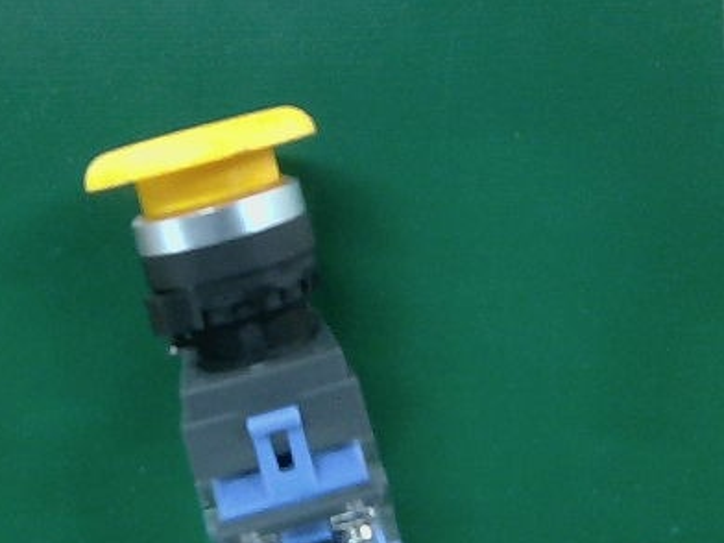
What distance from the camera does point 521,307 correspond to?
17.4cm

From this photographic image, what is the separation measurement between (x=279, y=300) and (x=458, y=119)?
56 millimetres

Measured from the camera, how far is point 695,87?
17.5 centimetres

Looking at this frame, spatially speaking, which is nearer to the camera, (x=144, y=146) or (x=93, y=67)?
(x=144, y=146)

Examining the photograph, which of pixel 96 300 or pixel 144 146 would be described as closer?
pixel 144 146

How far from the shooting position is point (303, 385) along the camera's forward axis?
0.142m

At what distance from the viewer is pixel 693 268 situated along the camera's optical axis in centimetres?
17.6

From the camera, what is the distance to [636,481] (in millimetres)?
178

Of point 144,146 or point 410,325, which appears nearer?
point 144,146

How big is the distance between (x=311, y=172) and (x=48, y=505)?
83mm

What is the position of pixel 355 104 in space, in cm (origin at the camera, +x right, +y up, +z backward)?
(-0.1, 3.3, -16.9)

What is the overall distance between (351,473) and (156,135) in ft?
0.243

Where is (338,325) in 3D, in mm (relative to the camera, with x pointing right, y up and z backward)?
(-5, -11, -170)

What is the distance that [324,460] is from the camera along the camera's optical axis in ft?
0.465

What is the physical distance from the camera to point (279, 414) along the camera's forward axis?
0.462 ft

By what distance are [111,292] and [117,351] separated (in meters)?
0.012

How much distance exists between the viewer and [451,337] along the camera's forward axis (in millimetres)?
173

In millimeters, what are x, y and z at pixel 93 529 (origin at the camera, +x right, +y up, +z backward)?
(-53, -51, -164)

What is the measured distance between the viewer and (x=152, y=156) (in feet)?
0.451

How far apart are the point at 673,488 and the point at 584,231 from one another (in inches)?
2.15

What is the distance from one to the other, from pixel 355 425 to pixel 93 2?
0.308 feet
